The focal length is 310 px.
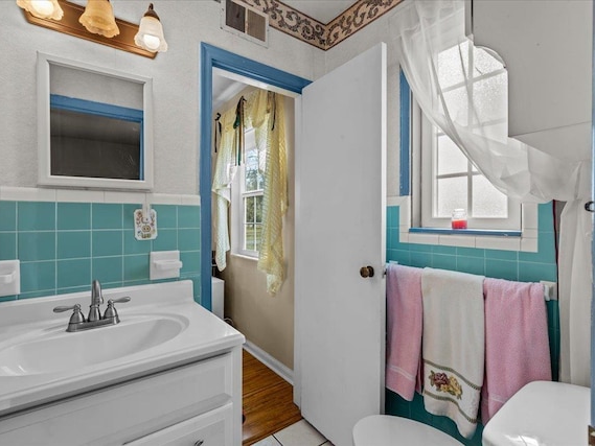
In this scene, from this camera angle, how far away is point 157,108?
1.36 m

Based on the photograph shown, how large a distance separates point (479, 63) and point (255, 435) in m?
2.05

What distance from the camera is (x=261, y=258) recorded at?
2350 mm

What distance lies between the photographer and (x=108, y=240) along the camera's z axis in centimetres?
126

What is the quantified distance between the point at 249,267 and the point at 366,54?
79.7 inches

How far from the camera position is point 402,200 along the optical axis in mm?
1531

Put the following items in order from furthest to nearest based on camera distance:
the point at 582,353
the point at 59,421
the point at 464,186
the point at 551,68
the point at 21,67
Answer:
the point at 464,186 > the point at 21,67 > the point at 582,353 > the point at 59,421 > the point at 551,68

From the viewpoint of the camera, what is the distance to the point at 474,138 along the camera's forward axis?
1.05 metres

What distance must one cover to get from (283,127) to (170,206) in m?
1.14

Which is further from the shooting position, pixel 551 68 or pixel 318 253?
pixel 318 253

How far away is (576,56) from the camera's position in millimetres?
392

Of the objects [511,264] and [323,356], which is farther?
[323,356]

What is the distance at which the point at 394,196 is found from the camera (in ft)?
5.14

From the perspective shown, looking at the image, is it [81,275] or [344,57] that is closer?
[81,275]

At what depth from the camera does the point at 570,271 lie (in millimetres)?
970

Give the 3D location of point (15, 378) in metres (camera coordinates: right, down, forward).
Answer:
(-0.68, 0.37, 0.74)

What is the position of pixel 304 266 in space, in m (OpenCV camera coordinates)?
(0.05, 0.27, 1.88)

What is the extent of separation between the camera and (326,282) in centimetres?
169

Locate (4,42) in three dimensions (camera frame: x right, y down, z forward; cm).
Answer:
(-102, -63, 107)

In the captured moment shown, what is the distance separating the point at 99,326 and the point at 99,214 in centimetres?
44

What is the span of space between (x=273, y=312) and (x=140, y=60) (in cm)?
192

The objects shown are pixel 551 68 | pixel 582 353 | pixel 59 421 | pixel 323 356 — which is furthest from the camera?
pixel 323 356

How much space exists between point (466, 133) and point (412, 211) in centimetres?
52
